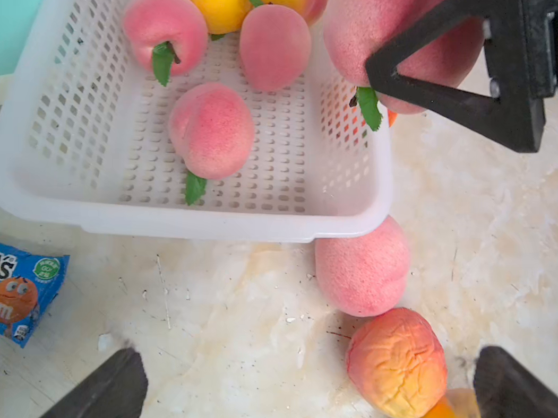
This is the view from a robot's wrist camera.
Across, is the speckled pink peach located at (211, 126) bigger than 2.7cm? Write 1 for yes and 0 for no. 1
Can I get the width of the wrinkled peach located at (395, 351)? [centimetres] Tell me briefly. Maybe 6.7cm.
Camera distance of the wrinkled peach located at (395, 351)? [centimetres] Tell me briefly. 25.7cm, roughly.
